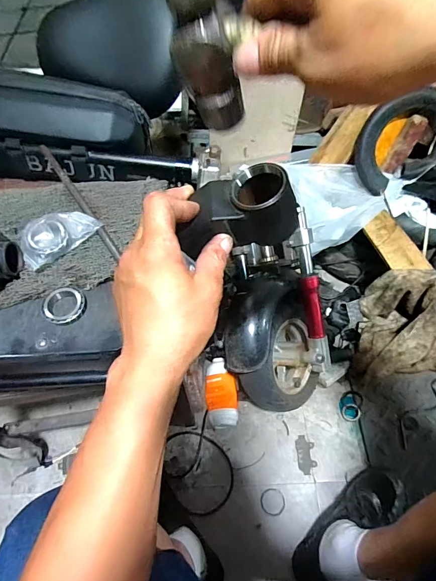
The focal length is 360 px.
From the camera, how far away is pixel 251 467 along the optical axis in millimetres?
783

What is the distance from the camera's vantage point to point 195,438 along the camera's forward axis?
0.804 m

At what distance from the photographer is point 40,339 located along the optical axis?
0.357 metres

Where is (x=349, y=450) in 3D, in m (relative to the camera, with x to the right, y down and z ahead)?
(0.299, 0.366, 0.808)

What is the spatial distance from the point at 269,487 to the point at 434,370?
45.9cm

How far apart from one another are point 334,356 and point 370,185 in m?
0.451

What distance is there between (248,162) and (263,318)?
54.5 centimetres

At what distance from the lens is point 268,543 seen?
70.8 cm

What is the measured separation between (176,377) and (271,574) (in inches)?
25.97

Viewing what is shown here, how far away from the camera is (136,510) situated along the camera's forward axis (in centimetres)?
24.4

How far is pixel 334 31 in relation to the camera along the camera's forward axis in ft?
0.558

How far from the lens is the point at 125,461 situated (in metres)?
0.242

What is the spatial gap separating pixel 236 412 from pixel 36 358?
1.766ft

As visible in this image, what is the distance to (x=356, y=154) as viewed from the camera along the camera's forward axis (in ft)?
3.104

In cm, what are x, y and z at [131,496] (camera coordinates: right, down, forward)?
(-6.1, 14.5, 24.2)

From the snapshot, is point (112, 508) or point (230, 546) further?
point (230, 546)

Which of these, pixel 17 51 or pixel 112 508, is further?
pixel 17 51

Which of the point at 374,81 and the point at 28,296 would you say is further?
the point at 28,296

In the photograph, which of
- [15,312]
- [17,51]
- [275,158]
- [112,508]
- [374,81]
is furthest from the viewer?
[17,51]

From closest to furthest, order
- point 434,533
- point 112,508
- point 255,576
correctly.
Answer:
point 112,508 < point 434,533 < point 255,576

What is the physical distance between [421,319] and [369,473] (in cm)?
34.9

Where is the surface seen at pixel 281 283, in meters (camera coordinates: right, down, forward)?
(0.132, -0.013, 0.761)

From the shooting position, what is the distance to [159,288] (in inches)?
10.46
